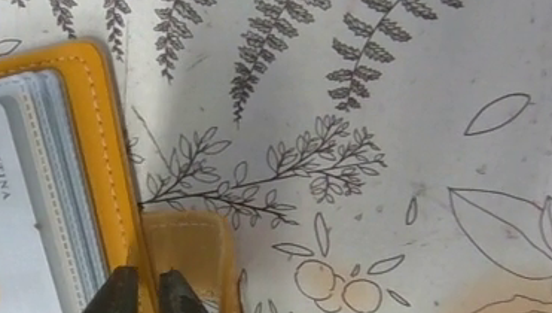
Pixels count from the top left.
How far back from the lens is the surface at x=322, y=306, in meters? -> 0.147 m
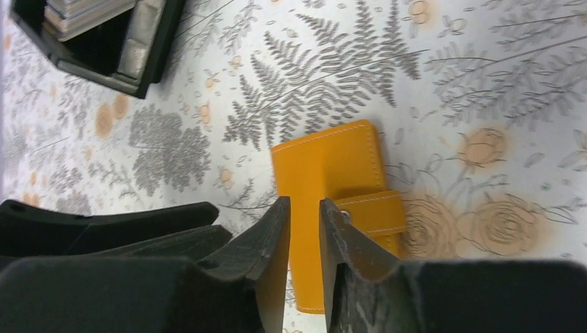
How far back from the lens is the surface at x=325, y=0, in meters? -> 0.211 m
